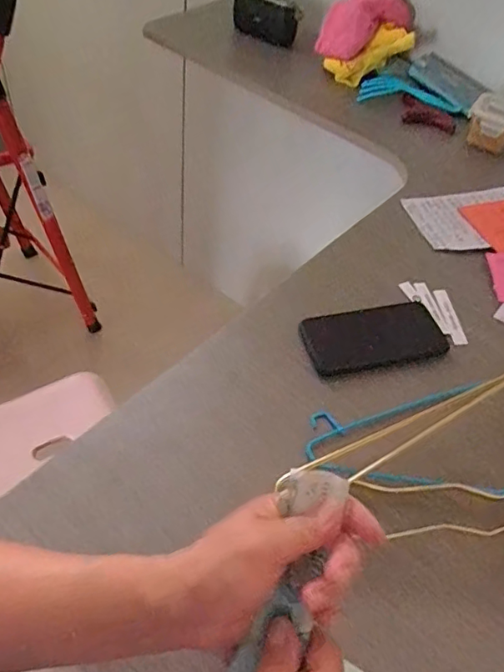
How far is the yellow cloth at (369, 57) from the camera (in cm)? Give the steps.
Edge pixels: (332, 77), (413, 30)
Physical size parallel to the image plane ≈ 16.6 cm
Size in pixels = √((413 − 332)² + (77 − 30)²) = 94 px
Focal length ≈ 540 px
Depth = focal length × physical size ÷ size in pixels = 540 × 16.6 ÷ 94 = 95.4 cm
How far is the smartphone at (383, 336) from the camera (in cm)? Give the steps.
Edge pixels: (305, 351), (440, 328)
Physical size parallel to the image plane ≈ 15.3 cm
Size in pixels = √((440 − 305)² + (351 − 328)²) = 137 px
Depth = focal length × physical size ÷ size in pixels = 540 × 15.3 ÷ 137 = 60.3 cm
